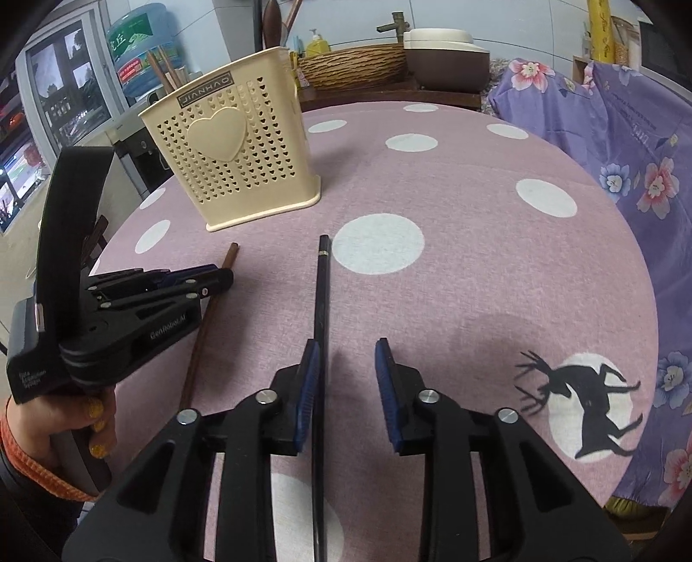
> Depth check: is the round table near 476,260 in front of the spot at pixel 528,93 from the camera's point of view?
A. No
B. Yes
B.
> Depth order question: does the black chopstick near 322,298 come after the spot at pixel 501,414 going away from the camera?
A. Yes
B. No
A.
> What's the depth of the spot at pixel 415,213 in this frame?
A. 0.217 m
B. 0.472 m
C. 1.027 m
A.
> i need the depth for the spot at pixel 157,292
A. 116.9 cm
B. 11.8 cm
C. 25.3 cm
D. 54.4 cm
B.
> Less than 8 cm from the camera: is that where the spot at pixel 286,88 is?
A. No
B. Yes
A.
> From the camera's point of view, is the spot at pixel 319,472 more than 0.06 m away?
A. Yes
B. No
A.
